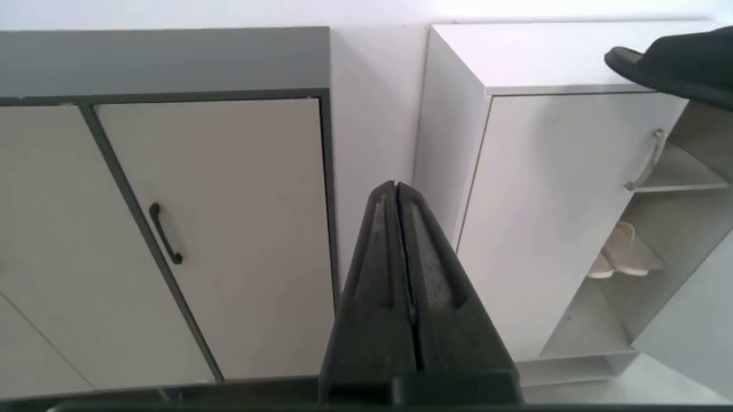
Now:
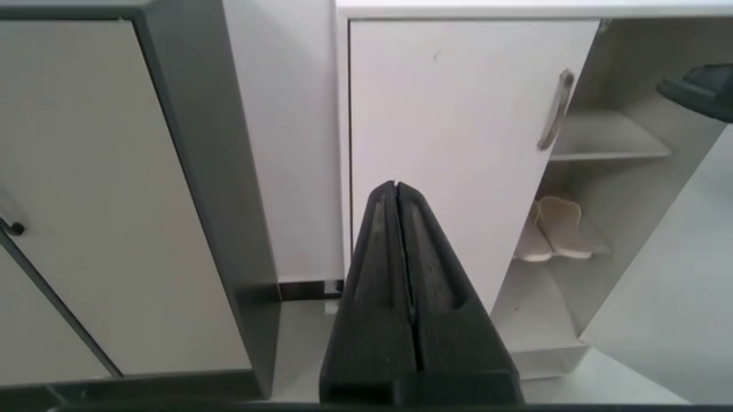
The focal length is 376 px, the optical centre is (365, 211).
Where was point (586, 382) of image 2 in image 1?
[633, 385]
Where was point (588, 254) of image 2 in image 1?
[645, 271]
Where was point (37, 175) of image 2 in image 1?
[206, 215]
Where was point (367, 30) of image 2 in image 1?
[505, 103]
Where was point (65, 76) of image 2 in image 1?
[254, 139]
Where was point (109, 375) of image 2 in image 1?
[213, 380]
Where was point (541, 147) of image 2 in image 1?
[628, 187]
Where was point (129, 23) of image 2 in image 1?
[316, 100]
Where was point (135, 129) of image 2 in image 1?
[296, 178]
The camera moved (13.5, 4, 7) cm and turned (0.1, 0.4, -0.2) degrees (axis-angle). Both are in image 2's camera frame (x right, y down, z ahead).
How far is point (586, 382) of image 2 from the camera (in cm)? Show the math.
Same point in image 1: (633, 385)
Lens distortion: small
With the camera's turn undone = (633, 385) rotated by (-0.1, -0.4, 0.2) degrees = (629, 386)
Disparity in x = 629 − 586 = 43 px
Pixels from centre = 629 − 365 = 264 px
Depth = (focal length × move right − pixels from centre × move ahead) / disparity = (376 × 13.5 − 264 × 7) / 43 = (5076 − 1848) / 43 = 3228 / 43 = 75.1 cm
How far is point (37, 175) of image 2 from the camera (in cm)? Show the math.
Same point in image 1: (206, 215)
Lens distortion: small
With the camera's turn undone = (206, 215) rotated by (-0.1, -0.4, 0.2) degrees = (203, 215)
Disparity in x = 203 − 37 = 166 px
Pixels from centre = 203 − 365 = -162 px
Depth = (focal length × move right − pixels from centre × move ahead) / disparity = (376 × 13.5 − (-162) × 7) / 166 = (5076 − (-1134)) / 166 = 6210 / 166 = 37.4 cm
